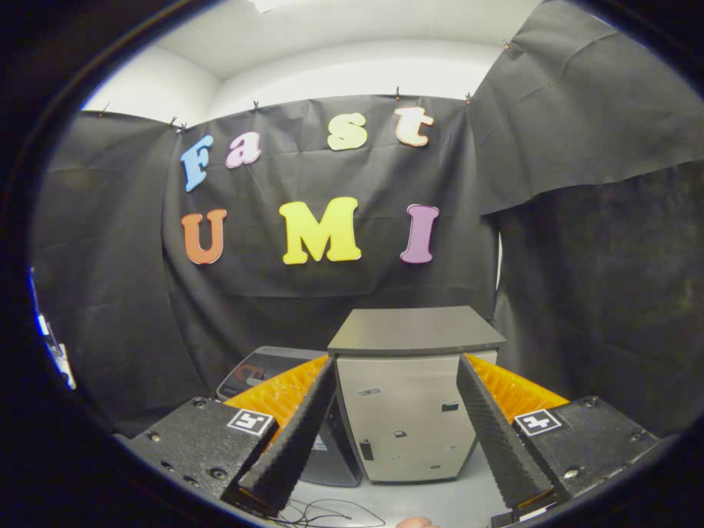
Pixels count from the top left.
**What's the depth to the spot at 395,138?
[A] 1580mm
[B] 855mm**
B

**For the small silver washing machine @ 401,430 and the spot at 453,195, whose distance to the camera is larger?
[A] the spot at 453,195
[B] the small silver washing machine @ 401,430**
A

**How far is the spot at 339,156 from me, looking through this camera?
[A] 876mm
[B] 2090mm
[C] 1353mm
[D] 3227mm**
A

**Report the depth value at the spot at 499,117.
[A] 602mm
[B] 1302mm**
A

**From where this photo was taken, how far away is the spot at 428,85?
[A] 760mm
[B] 1532mm**
A

**the spot at 456,253 or the spot at 581,232 nearer to camera
[A] the spot at 456,253
[B] the spot at 581,232**
B

